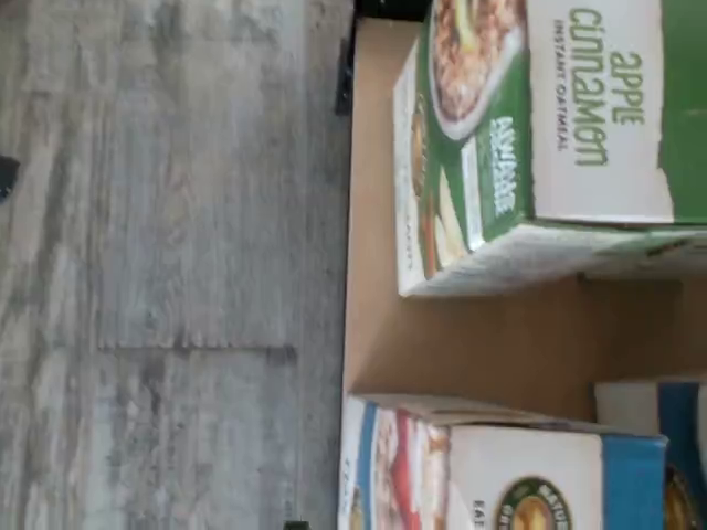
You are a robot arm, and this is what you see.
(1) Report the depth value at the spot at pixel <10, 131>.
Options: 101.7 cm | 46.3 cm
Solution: 46.3 cm
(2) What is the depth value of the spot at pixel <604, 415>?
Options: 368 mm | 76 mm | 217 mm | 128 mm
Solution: 368 mm
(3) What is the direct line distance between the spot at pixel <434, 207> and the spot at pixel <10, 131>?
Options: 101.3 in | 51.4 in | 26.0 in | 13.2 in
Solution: 13.2 in
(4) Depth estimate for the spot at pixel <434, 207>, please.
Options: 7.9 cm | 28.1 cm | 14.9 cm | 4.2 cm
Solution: 28.1 cm
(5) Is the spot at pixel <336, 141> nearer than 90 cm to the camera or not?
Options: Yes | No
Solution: Yes
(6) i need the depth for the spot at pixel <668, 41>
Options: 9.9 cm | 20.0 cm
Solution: 20.0 cm
